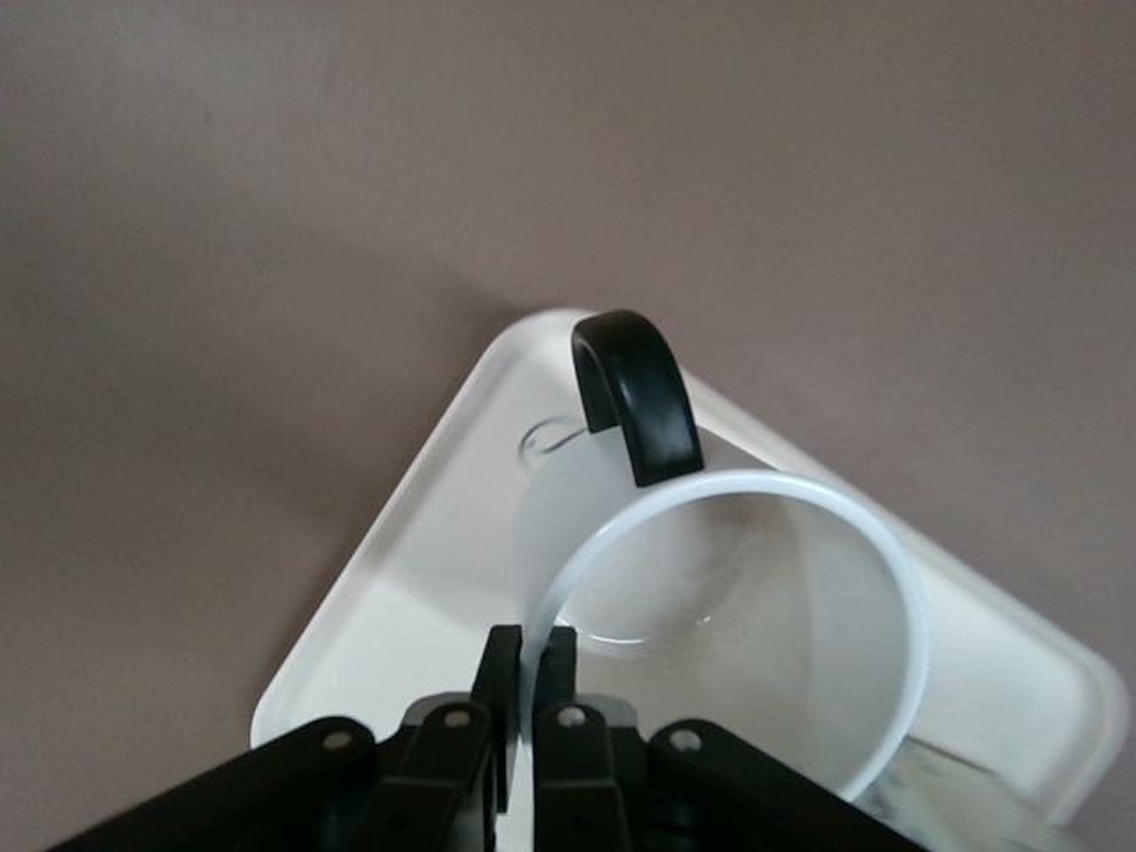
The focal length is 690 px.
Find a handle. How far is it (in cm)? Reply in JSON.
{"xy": [629, 377], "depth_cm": 14.4}
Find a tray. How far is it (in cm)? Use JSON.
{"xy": [1023, 702], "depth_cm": 28.9}
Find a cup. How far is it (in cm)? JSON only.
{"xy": [739, 595], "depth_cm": 21.4}
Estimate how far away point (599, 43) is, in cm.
24.9
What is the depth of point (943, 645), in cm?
28.4
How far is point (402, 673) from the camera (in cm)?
26.7
